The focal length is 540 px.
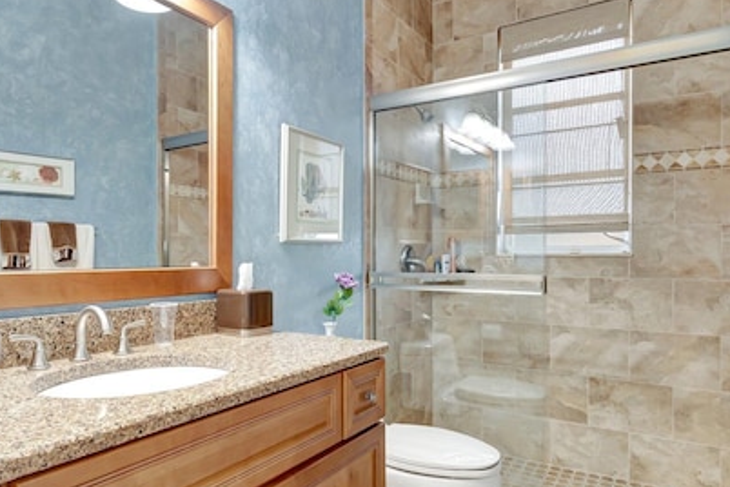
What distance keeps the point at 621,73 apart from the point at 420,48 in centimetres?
114

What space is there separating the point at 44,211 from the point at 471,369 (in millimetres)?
2097

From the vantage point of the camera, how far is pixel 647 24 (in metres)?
2.70

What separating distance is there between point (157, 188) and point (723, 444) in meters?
2.57

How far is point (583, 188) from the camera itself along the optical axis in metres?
2.52

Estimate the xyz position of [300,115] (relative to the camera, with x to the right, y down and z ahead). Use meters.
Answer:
(-0.25, -0.49, 2.06)

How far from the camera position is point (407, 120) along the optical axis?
8.45 ft

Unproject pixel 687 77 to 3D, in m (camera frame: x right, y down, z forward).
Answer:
(1.42, -0.73, 2.55)

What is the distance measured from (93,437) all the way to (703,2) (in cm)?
296

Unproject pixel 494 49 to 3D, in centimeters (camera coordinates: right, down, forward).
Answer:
(70, -105, 305)

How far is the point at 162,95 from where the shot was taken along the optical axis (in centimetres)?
152

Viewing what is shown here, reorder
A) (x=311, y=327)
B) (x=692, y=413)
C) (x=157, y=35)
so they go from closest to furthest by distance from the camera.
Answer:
(x=157, y=35) < (x=311, y=327) < (x=692, y=413)

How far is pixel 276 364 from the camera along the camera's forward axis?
3.92 ft

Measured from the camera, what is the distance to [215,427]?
92 centimetres

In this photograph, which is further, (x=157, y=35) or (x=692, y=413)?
(x=692, y=413)

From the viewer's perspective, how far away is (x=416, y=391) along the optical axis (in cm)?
270

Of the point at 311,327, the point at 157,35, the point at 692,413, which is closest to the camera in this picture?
the point at 157,35

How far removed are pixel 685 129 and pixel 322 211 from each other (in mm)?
1694

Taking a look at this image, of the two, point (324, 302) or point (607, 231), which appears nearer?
point (324, 302)

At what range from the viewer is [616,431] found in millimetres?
2648

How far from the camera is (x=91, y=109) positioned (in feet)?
4.38

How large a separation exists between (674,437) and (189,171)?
2.41 meters

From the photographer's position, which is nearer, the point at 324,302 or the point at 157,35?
the point at 157,35
